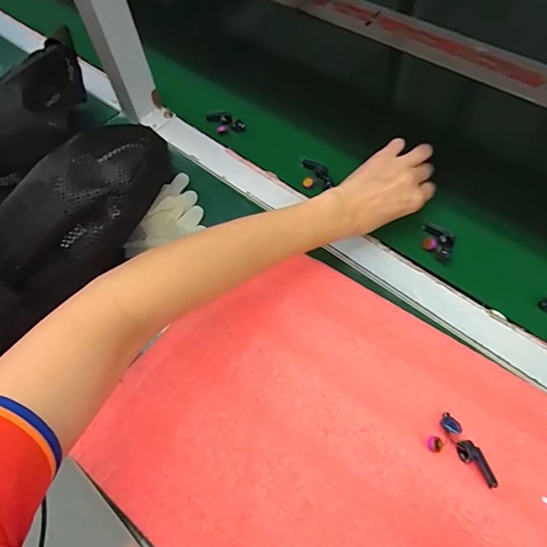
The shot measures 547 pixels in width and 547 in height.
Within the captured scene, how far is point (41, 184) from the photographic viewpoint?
1.201 ft

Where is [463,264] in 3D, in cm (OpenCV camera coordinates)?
(18.8, -0.8, 40.9)

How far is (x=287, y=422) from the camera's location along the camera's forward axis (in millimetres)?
338

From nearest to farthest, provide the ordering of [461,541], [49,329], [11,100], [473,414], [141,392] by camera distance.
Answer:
[49,329]
[461,541]
[473,414]
[141,392]
[11,100]

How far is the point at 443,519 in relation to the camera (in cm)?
29.5

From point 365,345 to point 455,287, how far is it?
0.11 m

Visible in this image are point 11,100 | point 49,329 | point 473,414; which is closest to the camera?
point 49,329

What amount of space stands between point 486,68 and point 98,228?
533 millimetres

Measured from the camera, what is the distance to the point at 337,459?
0.32 meters

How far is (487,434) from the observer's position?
0.32 meters

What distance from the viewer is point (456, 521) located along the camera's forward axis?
0.29 meters

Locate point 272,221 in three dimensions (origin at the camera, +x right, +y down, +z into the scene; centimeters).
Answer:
(-0.1, -4.3, 34.3)

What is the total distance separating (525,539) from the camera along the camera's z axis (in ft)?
0.94

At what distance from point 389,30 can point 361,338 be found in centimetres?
48.8

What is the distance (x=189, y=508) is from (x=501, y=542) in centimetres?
22.2

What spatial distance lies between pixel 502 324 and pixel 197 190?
1.131 ft

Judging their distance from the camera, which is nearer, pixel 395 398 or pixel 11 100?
pixel 395 398

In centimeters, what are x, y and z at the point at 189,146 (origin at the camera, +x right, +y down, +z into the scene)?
(-10.5, -16.0, 52.2)

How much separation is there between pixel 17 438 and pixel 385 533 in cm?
24.6

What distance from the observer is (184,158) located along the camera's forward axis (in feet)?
1.67

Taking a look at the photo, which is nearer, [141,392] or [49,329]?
[49,329]

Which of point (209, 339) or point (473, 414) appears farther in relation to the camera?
point (209, 339)

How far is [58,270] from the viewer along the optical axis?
37.8cm
